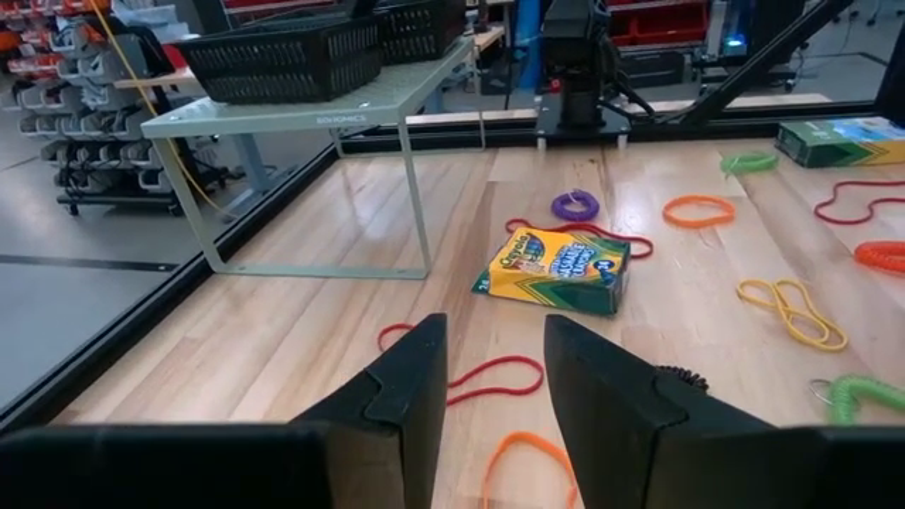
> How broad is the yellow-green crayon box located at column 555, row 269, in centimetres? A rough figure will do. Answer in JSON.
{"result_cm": 10}
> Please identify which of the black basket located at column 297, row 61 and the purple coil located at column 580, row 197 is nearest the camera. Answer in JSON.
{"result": "black basket"}
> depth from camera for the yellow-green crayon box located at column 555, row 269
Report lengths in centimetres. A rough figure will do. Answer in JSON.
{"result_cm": 36}
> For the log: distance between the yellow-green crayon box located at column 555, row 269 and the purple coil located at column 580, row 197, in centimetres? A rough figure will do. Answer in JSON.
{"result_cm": 16}
